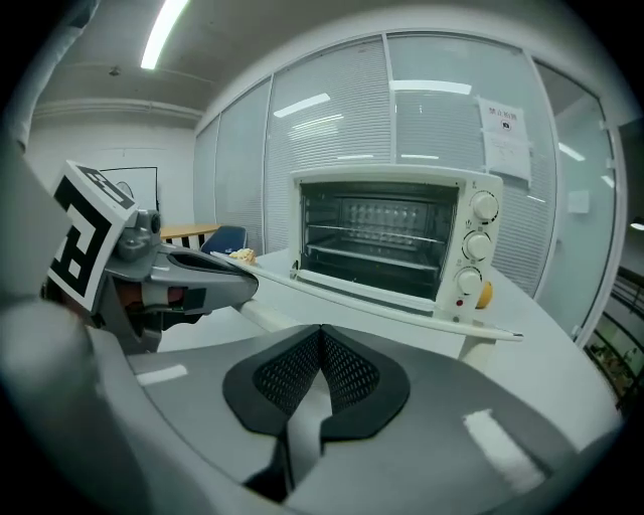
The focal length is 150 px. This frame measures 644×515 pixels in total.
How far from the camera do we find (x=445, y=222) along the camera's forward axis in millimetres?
252

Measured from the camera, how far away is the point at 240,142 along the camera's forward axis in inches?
51.01

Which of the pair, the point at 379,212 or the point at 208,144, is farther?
the point at 208,144

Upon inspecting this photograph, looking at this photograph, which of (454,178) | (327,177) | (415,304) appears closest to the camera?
(454,178)

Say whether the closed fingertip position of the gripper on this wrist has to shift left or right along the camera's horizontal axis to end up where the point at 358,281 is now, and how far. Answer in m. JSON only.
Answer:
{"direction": "right", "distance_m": 0.096}

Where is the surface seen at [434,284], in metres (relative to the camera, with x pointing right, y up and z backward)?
(0.227, -0.062, -0.266)

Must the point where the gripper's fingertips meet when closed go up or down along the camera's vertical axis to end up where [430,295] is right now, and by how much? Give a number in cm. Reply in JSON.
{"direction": "down", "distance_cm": 3.2}

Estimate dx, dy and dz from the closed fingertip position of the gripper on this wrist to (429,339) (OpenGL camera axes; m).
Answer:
(0.180, -0.086, -0.091)

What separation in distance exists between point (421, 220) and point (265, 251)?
1.327 meters

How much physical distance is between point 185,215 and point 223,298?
129.35 inches

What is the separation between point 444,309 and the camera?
0.225m

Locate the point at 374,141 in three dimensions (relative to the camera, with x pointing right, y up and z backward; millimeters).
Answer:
(306, 660, -745)

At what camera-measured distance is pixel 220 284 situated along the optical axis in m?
0.115

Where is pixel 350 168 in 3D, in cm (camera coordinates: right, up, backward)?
(5.1, 15.6, -25.4)

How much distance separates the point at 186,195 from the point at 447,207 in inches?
137.62

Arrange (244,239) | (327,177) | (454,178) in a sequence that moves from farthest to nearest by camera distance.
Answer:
1. (244,239)
2. (327,177)
3. (454,178)

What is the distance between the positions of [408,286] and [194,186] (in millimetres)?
3362

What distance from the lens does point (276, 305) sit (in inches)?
11.31

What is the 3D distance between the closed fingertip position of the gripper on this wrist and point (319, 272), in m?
0.286

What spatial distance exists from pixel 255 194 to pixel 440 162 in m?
1.455

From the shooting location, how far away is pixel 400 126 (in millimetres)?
650

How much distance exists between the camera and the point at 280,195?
1181 millimetres

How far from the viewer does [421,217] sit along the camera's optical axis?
41.0 centimetres

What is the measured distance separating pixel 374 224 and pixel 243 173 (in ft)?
4.986

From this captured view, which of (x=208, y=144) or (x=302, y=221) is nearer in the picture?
(x=302, y=221)

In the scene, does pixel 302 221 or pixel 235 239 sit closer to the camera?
pixel 302 221

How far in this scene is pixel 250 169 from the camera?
4.241 feet
